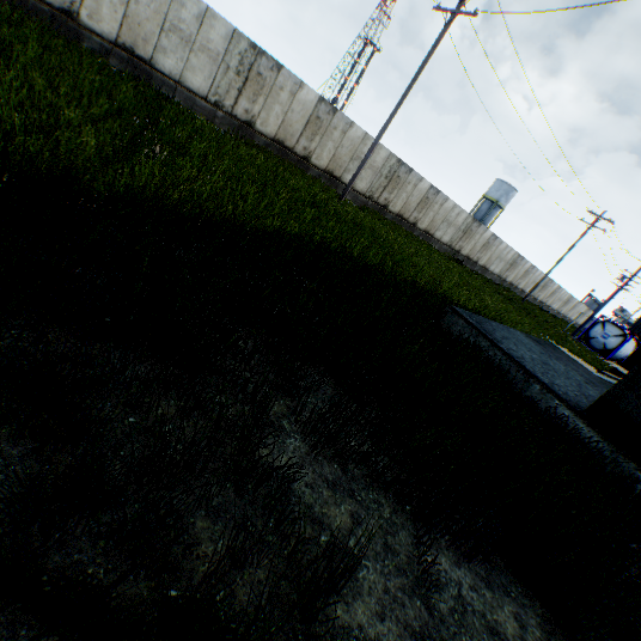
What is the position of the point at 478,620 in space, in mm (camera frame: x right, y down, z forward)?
(1057, 2002, 2623)

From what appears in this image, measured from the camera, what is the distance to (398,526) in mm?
2915

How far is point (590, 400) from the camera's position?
8.30 metres

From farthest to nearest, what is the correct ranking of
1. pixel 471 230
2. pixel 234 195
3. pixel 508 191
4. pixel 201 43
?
pixel 508 191 > pixel 471 230 > pixel 201 43 > pixel 234 195

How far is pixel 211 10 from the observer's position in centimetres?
1421

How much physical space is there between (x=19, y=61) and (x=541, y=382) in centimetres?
1070

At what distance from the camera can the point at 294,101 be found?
17970 millimetres

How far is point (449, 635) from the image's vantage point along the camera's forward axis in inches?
94.1

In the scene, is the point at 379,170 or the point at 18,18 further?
the point at 379,170

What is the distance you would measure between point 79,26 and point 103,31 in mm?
729

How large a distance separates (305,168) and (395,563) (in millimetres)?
20445

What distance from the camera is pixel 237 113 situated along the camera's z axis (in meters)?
17.0

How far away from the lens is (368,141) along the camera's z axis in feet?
70.6

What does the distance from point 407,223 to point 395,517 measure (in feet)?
86.9

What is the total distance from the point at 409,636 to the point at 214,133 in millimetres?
13681

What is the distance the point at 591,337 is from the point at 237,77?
35.7m

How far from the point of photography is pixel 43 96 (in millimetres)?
5220

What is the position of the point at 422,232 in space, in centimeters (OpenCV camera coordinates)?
(768, -667, 2902)

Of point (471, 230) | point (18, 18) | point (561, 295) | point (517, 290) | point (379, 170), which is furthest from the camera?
point (561, 295)

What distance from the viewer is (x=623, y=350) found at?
117 ft

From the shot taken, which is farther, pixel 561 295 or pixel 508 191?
pixel 508 191

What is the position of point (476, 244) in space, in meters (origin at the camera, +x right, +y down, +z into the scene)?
(13.67, -6.72, 33.95)

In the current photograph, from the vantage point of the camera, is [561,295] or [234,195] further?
[561,295]
